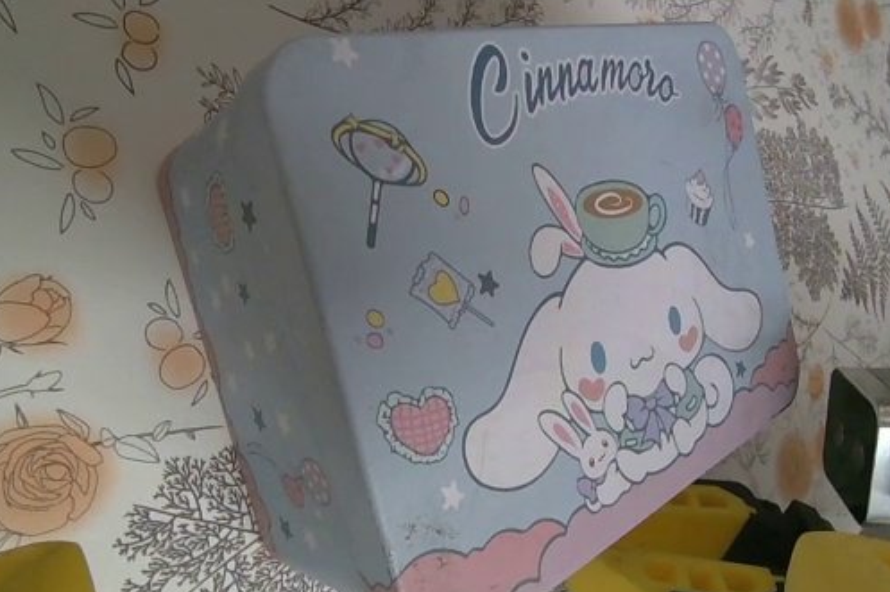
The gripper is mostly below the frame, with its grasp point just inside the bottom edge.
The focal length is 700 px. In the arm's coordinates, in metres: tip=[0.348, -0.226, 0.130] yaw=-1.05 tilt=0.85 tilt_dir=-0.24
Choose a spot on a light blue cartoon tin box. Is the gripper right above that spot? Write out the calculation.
Light blue cartoon tin box: pixel (480, 254)
Going straight down, the gripper lands at: (172, 489)
Gap right in the picture ≈ 0.040 m
Gap up in the picture ≈ 0.053 m
Picture right, in the arm's axes = (cos(yaw), sin(yaw)) = (cos(-1.05), sin(-1.05)) = (0.498, -0.867)
Picture up, in the arm's axes = (-sin(yaw), cos(yaw)) = (0.867, 0.498)
Move = gap right × picture right + gap up × picture up = 0.040 × (0.498, -0.867) + 0.053 × (0.867, 0.498) = (0.066, -0.008) m
Goal = tip + move = (0.348, -0.226) + (0.066, -0.008) = (0.414, -0.234) m
Distance to move = √(0.066² + (-0.008)²) = 0.066 m
Lined up (within 0.02 m)? 0.066 ≥ 0.02, so no
